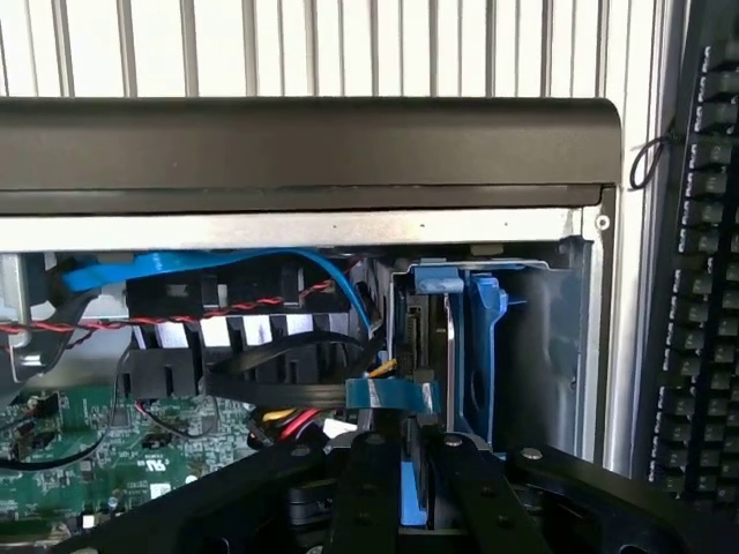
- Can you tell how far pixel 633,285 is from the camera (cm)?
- Roughly 34.3 centimeters from the viewpoint.
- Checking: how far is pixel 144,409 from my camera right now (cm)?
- I'd say 28.4 centimeters.
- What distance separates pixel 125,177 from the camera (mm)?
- It's 140 millimeters away.
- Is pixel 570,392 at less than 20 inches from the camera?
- yes
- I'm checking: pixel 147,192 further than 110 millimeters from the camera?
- yes
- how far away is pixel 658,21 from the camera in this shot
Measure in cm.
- About 31.6 centimeters.
